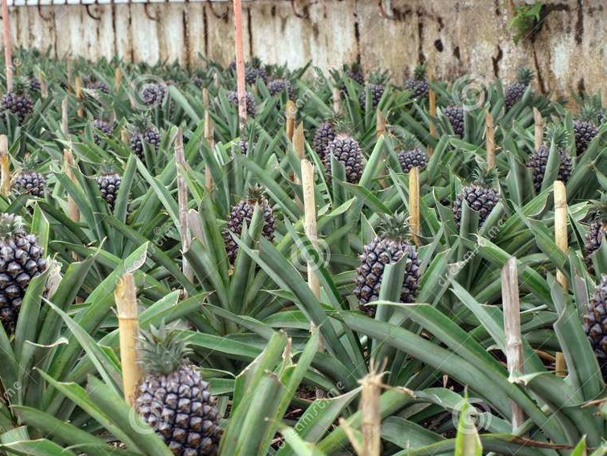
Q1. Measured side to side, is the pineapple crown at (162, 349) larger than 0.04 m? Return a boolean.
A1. True

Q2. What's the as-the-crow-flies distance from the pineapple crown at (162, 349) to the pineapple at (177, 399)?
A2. 0.09 m.

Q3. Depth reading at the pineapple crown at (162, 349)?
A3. 2.24 m.

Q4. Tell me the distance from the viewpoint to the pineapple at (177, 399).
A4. 2.25 m.

